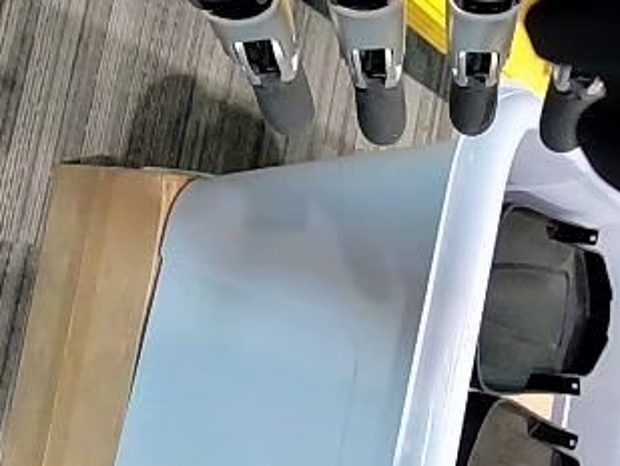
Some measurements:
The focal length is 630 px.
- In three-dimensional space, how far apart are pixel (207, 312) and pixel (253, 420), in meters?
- 0.080 metres.
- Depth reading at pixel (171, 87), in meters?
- 0.621 metres.
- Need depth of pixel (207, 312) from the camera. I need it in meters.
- 0.389 metres.
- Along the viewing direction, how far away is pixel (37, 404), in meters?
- 0.510 metres.
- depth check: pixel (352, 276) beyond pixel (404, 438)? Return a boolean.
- True
